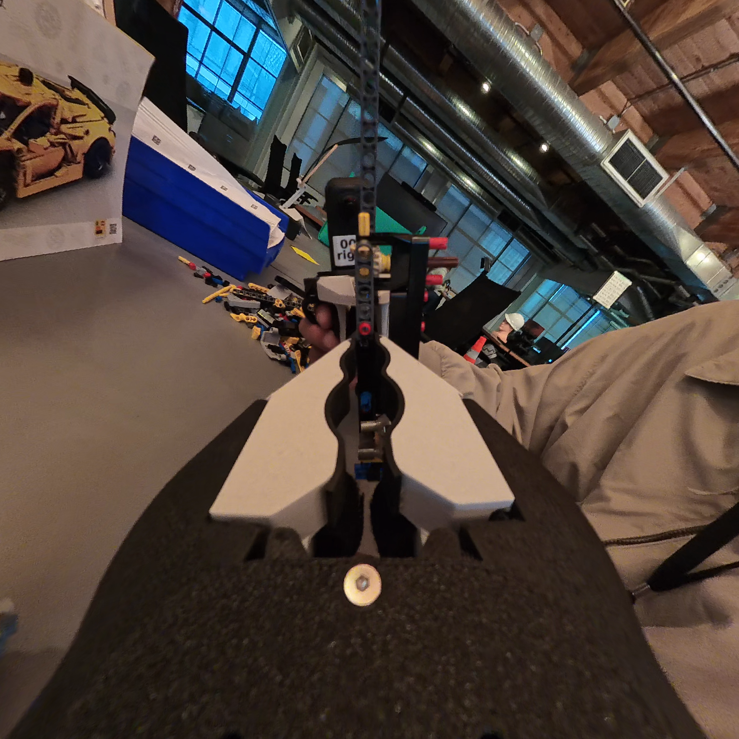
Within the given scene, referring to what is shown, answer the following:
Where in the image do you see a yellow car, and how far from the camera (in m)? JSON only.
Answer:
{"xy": [52, 132], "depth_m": 0.244}

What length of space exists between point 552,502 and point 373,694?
4.9 centimetres

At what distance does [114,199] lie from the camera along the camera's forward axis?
1.119 feet

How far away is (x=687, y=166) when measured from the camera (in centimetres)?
316.0

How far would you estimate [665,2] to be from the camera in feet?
7.867

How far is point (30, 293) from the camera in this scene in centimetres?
23.8

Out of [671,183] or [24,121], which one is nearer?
[24,121]

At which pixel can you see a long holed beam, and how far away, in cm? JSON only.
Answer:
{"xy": [367, 160], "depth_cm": 11.8}

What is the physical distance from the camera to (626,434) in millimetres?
360

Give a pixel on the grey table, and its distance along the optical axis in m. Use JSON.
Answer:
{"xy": [100, 400], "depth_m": 0.202}

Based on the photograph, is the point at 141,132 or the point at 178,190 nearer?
the point at 178,190

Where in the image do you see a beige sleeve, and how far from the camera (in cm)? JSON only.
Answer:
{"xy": [599, 420], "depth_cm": 37.8}

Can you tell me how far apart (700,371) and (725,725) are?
0.273 meters

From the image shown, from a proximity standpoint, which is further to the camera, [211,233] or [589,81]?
[589,81]

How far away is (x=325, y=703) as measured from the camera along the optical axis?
0.039 meters

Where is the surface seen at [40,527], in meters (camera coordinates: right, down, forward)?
(-0.147, 0.071, 0.139)

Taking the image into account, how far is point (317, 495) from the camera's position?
6.8cm

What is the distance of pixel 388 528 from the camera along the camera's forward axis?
24.3cm

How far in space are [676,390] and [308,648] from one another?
17.22 inches

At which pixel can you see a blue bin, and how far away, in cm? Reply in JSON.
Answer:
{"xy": [192, 200], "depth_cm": 43.1}

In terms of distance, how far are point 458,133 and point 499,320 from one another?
292.0cm

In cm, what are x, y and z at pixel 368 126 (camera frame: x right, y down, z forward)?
(0.0, -8.7, 11.1)
